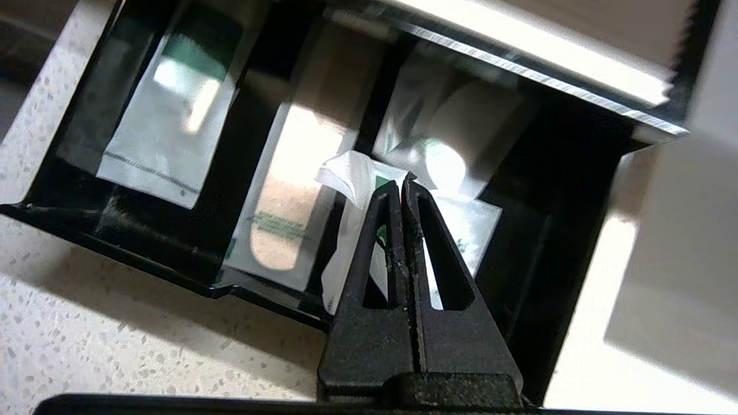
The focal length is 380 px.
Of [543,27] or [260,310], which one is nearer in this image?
[543,27]

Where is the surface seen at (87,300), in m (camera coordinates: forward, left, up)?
(0.180, 0.137, -0.042)

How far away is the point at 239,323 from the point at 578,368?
0.575 feet

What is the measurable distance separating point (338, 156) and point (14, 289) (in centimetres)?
17.1

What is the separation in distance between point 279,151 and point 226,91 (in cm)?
3.7

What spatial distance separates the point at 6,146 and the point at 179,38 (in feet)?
0.360

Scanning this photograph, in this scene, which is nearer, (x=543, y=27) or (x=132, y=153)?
(x=543, y=27)

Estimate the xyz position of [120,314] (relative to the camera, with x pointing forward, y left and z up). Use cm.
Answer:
(17.9, 12.1, -4.9)

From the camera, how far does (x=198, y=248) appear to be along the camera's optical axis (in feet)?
0.558

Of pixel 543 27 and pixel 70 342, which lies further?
pixel 70 342

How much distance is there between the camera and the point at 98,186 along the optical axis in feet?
0.534

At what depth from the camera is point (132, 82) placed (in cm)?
16.0

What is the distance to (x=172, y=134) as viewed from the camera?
16.5cm

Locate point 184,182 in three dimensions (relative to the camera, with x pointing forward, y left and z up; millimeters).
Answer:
(168, 84, 14)

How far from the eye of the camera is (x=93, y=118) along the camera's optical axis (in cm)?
14.9

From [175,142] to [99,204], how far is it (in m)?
0.044

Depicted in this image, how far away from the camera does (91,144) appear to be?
0.152 metres

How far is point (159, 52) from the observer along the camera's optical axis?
0.160 metres

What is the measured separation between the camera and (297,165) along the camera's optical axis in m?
0.169

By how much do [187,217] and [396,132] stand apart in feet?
0.338

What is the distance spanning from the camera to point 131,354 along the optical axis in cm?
17.7
